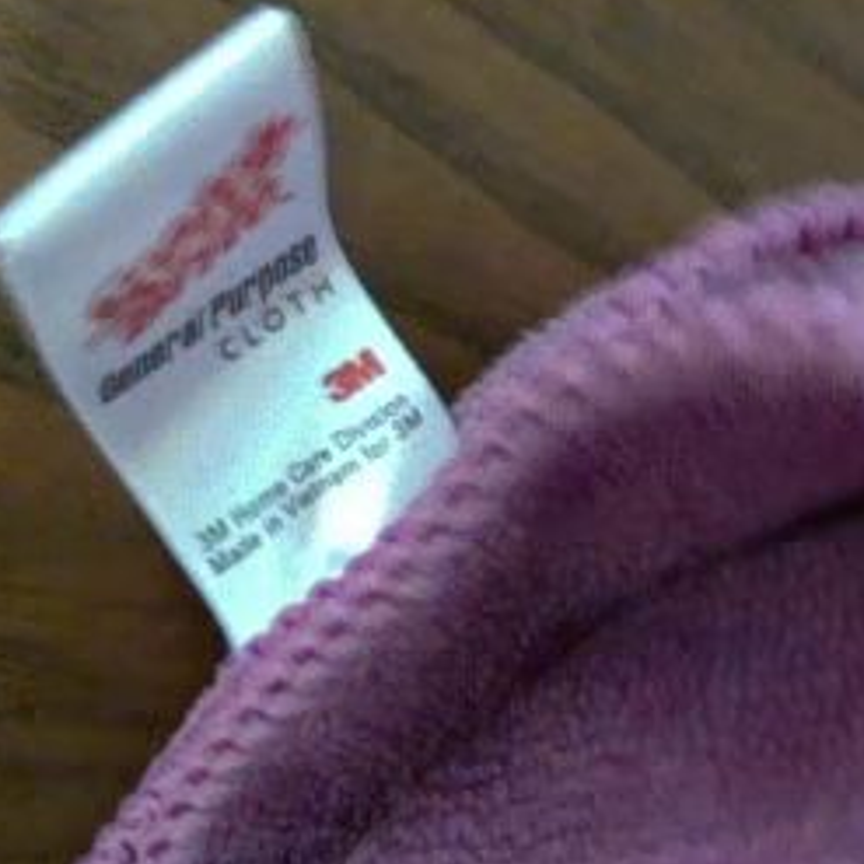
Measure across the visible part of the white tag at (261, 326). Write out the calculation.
Physical size ≈ 3.1 cm
Edges: (116, 116), (392, 516)
Size in the image = √((392 - 116)² + (516 - 116)²) = 486 px
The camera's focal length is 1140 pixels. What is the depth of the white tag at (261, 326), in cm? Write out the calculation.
Depth = focal length × physical size / size in the image = 1140 × 3.1 / 486 = 7.3 cm
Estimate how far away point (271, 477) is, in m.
0.077
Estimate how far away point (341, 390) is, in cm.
7.8
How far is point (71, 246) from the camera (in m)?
0.068
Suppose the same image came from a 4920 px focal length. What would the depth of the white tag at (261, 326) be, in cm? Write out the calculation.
Depth = focal length × physical size / size in the image = 4920 × 3.1 / 486 = 31.4 cm
